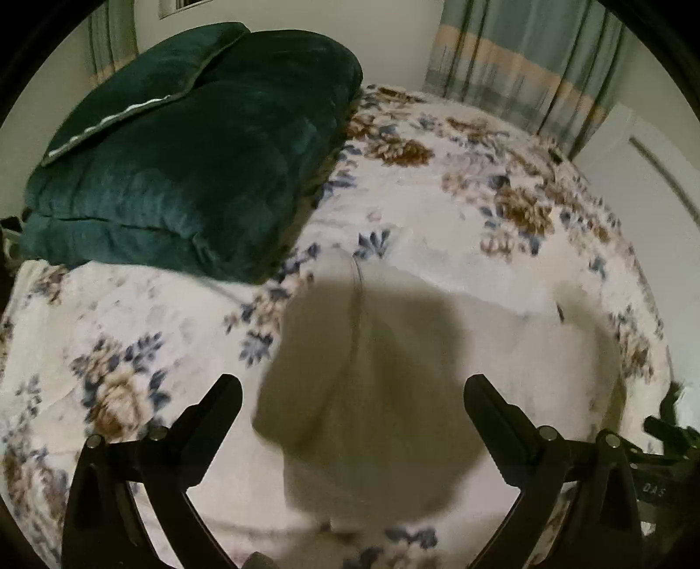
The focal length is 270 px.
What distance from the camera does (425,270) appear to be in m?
0.33

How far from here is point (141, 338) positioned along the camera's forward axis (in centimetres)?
24.3

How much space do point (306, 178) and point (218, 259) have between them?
0.487ft

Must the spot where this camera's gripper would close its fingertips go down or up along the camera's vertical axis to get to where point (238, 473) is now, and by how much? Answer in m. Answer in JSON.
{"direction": "down", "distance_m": 0.132}

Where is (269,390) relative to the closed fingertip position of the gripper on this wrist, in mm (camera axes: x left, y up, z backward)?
(80, -57, -109)

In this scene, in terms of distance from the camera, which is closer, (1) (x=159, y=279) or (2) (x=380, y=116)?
(1) (x=159, y=279)

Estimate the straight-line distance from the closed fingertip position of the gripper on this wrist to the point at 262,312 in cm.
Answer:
18.0

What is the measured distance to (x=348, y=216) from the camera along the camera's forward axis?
357mm

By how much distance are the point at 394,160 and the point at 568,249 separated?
0.39 meters

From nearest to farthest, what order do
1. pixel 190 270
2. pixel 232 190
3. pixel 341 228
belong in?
pixel 232 190, pixel 190 270, pixel 341 228

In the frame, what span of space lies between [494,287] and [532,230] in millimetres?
190

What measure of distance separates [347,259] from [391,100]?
1.936 ft

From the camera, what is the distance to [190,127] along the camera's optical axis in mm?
230

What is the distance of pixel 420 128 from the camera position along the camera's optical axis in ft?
1.72

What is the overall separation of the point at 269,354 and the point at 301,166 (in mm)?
218

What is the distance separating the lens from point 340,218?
35.3cm

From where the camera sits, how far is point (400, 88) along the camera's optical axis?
2.255 feet

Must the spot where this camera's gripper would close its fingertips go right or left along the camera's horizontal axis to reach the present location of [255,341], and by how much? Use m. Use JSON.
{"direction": "left", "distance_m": 0.100}

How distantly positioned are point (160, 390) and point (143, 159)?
10.61 inches

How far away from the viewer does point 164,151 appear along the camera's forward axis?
220 millimetres

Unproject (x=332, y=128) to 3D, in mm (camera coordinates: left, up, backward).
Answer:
(31, 262, -364)

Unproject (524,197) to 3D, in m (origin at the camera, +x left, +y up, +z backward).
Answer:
(-0.357, 0.202, -0.447)

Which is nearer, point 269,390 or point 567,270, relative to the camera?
point 269,390

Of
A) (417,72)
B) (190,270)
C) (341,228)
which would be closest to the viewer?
(190,270)

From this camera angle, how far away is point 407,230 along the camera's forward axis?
13.98 inches

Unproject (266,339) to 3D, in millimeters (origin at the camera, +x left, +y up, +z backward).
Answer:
(89, -46, -267)

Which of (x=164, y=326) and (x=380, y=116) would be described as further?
(x=380, y=116)
